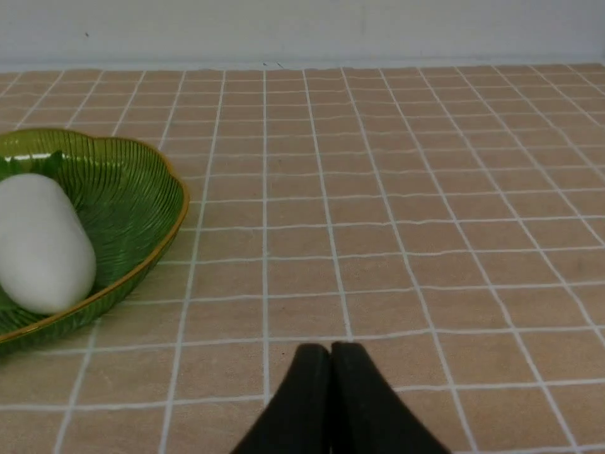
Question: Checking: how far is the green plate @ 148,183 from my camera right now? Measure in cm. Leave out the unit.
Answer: 42.0

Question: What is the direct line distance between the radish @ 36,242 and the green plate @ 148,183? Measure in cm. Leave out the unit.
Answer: 10.6

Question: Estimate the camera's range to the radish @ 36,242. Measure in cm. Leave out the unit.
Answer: 33.0

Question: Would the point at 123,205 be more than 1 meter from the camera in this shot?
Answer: no

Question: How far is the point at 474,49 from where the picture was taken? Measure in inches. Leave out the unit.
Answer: 28.7

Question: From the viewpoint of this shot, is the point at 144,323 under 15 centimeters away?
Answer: no

